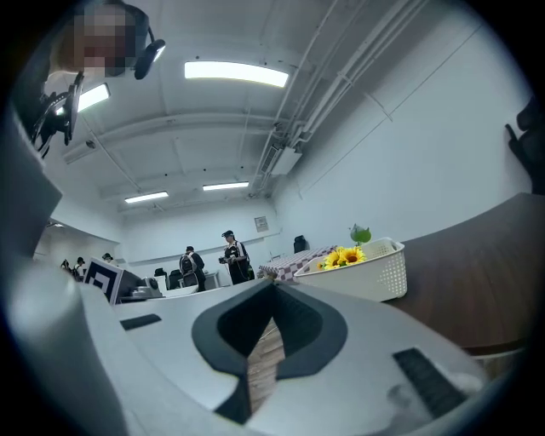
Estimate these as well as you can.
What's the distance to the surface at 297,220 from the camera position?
Approximately 146 in
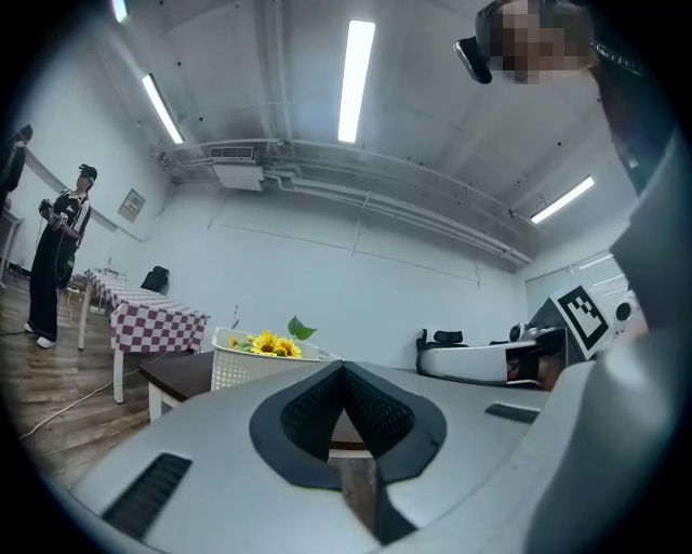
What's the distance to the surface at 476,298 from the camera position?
Approximately 96 in
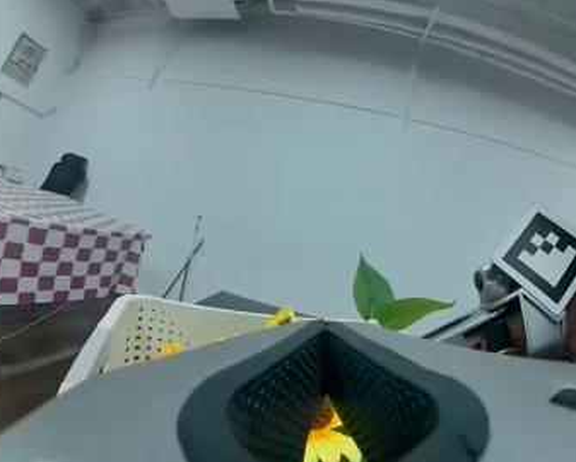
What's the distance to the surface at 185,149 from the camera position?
Approximately 86 in
